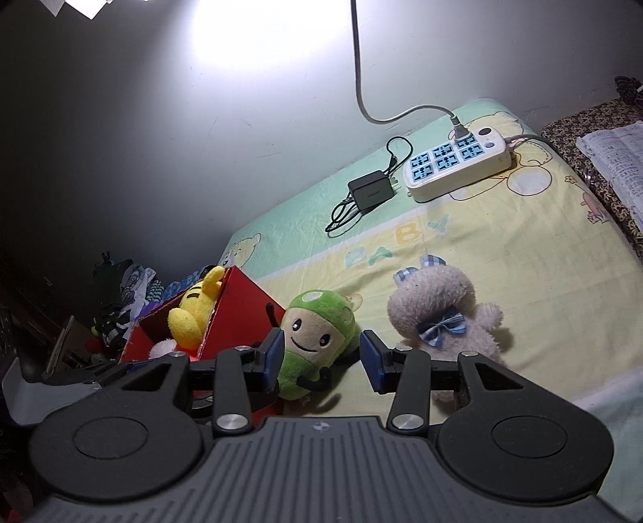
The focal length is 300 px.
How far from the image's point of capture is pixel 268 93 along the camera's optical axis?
1.853 ft

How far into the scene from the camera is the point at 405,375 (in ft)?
0.26

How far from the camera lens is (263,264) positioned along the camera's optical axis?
60.0 centimetres

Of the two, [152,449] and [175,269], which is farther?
[175,269]

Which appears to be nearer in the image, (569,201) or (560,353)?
(560,353)

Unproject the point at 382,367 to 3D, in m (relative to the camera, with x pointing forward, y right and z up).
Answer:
(0.097, 0.020, -0.036)

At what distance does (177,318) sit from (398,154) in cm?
49.2

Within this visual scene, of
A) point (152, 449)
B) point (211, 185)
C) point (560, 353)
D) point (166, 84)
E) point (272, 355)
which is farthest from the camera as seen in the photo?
point (211, 185)

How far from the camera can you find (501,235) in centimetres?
29.3

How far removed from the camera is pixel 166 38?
0.46 m

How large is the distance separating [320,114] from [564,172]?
487 millimetres

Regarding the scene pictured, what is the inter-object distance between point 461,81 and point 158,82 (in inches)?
26.82

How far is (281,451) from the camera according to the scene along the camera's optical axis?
0.05m

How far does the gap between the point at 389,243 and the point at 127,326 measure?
81.3cm

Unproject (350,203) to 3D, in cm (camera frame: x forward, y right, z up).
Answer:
(54.7, 5.1, 10.7)

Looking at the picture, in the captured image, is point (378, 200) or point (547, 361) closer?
point (547, 361)

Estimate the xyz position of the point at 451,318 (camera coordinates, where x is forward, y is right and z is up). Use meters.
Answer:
(0.228, 0.105, -0.047)

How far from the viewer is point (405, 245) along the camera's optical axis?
376 mm

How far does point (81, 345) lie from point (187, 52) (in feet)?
4.20

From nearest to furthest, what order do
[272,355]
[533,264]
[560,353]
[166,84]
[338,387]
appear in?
[272,355], [560,353], [533,264], [338,387], [166,84]

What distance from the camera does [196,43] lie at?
479mm

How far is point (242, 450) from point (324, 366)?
260 mm

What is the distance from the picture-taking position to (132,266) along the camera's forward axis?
0.87 m
